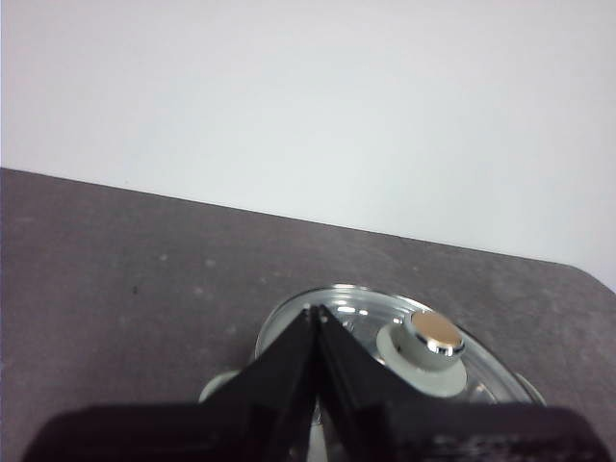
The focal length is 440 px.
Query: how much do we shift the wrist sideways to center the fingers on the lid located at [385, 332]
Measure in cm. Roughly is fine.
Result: right: 5
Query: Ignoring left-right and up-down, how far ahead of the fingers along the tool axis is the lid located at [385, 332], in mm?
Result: 169
